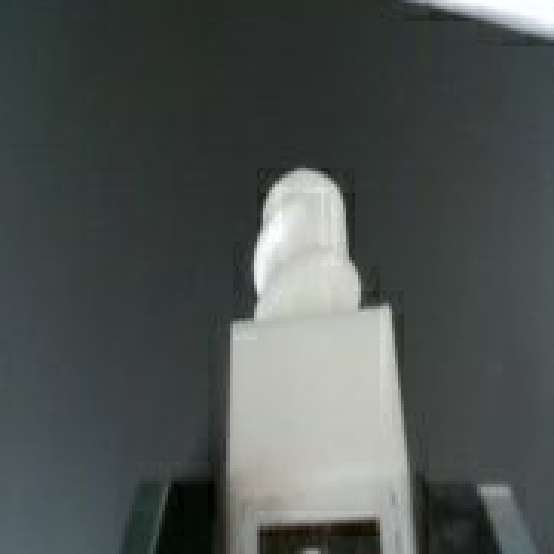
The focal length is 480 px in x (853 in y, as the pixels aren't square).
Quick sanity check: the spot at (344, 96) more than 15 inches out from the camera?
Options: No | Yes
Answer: No
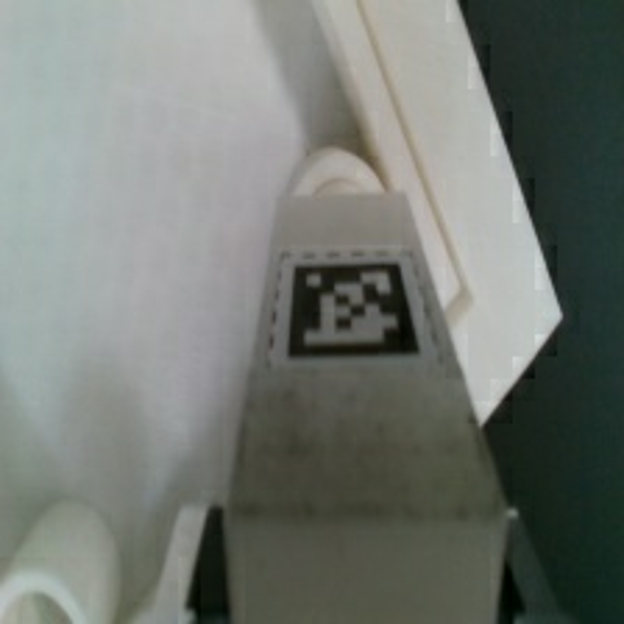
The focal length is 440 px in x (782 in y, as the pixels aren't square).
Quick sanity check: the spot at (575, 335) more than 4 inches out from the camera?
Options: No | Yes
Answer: Yes
